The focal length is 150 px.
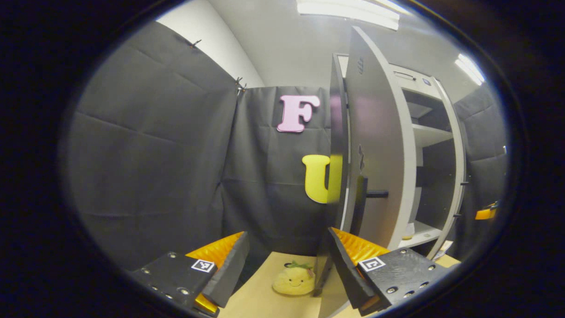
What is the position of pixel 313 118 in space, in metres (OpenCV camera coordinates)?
(0.223, -0.335, 1.022)

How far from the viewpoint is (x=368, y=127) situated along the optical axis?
0.775 feet

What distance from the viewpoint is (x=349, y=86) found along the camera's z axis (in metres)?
0.36

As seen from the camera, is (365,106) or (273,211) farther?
(273,211)

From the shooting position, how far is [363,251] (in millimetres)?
80

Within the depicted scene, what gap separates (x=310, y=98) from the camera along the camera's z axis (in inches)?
41.40

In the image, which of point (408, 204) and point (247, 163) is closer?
point (408, 204)

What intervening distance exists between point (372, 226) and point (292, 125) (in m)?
0.95

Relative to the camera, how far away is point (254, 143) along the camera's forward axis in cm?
102.2

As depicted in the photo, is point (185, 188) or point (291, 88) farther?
point (291, 88)

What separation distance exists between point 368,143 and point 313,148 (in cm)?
75.0

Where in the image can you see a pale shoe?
(409, 231)

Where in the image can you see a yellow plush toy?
[294,280]

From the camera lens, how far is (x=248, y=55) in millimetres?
1777

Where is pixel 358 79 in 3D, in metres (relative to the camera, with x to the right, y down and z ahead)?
(0.173, -0.208, 0.260)

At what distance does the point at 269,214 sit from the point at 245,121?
777mm

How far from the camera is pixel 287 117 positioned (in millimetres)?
1054

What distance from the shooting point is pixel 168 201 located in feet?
1.66

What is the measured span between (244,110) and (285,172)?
0.64m

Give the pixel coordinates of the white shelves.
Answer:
(430, 134)
